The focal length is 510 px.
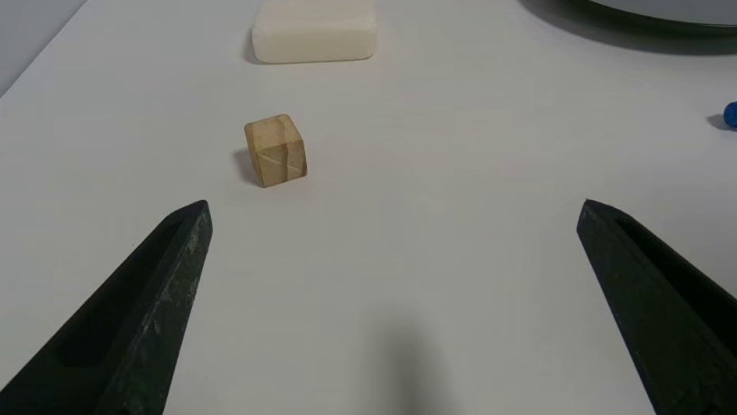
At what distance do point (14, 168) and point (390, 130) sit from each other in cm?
21.9

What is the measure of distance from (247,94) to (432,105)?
0.12 meters

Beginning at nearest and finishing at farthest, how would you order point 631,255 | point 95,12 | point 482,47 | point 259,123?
point 631,255, point 259,123, point 482,47, point 95,12

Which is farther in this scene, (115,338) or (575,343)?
(575,343)

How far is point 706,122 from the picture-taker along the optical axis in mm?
295

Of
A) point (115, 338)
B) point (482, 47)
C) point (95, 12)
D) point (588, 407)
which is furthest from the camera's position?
point (95, 12)

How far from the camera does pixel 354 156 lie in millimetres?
281

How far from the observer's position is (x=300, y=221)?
0.25m

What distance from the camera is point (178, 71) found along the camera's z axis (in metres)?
0.35

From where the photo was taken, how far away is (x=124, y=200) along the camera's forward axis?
0.26 metres

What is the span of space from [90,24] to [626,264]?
0.45m

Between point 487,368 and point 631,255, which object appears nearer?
point 631,255

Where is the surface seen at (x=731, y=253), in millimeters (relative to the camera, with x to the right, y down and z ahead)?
(161, 21, 228)

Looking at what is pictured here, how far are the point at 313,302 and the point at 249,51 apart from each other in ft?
0.75

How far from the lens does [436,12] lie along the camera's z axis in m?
0.40

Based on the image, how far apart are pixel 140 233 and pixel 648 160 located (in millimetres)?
265

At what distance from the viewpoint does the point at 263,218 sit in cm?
25.0

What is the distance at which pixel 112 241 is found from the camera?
0.24m

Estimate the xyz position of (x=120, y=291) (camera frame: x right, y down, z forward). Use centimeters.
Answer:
(-4.3, 1.5, 8.6)

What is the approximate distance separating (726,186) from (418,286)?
16.8cm

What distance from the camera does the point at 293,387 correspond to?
7.38 inches

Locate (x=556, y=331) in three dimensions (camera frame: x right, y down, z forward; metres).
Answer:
(0.075, 0.050, 0.202)

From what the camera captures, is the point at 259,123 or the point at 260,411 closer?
the point at 260,411
